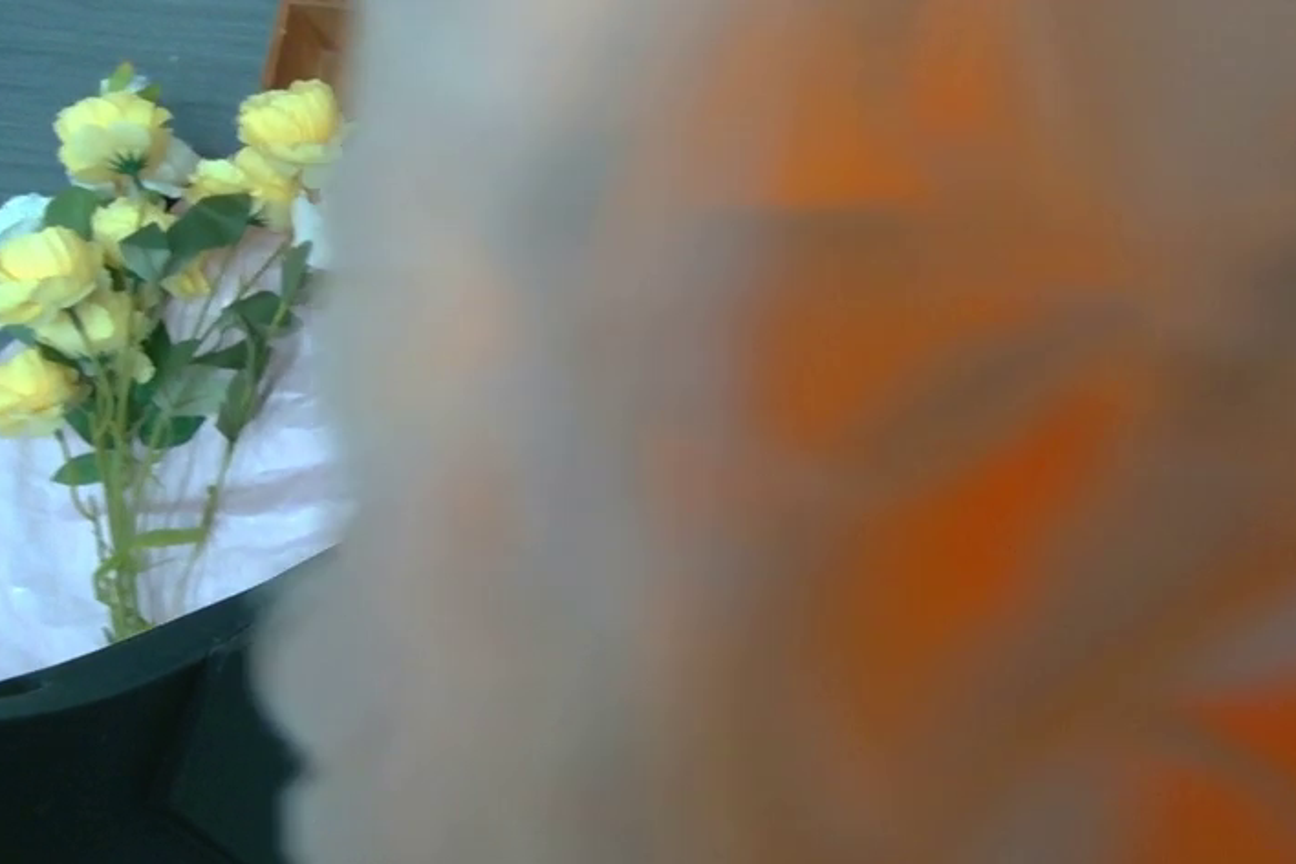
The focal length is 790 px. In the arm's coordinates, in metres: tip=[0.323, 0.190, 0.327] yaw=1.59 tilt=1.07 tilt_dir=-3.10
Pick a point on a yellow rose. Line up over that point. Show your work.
Yellow rose: at (43, 270)
Where the gripper would land: (661, 583)
Error right in the image ≈ -0.312 m
Error up in the image ≈ 0.157 m
Image right, in the arm's axes = (cos(yaw), sin(yaw)) = (cos(1.59), sin(1.59)) = (-0.019, 1.000)
Image up, in the arm's axes = (-sin(yaw), cos(yaw)) = (-1.000, -0.019)
Move = error right * image right + error up * image up = -0.312 * (-0.019, 1.000) + 0.157 * (-1.000, -0.019) = (-0.151, -0.315) m
Goal = tip + move = (0.323, 0.190) + (-0.151, -0.315) = (0.172, -0.125) m
Distance to move = sqrt((-0.151)^2 + (-0.315)^2) = 0.349 m
Lined up before moving (within 0.02 m)? 0.349 >= 0.02, so no
